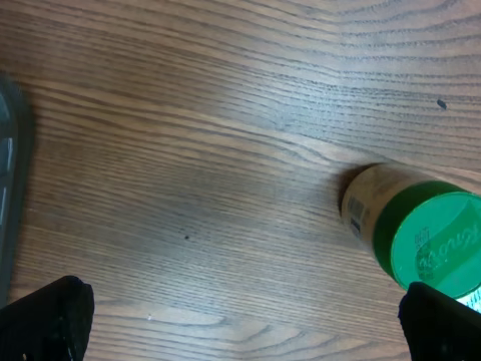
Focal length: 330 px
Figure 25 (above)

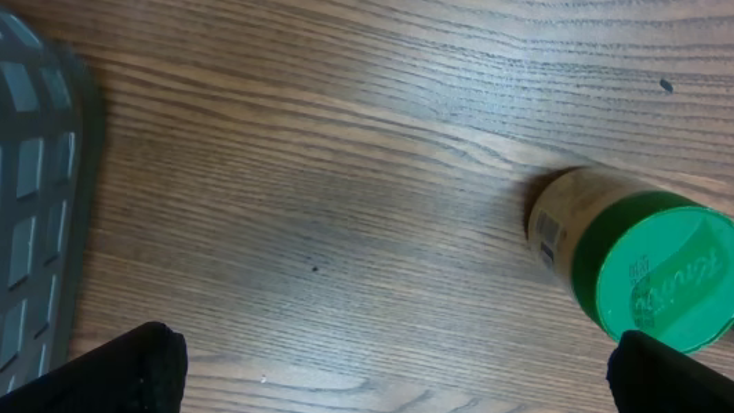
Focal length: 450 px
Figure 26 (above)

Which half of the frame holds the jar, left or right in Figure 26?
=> right
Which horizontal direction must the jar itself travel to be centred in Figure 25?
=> left
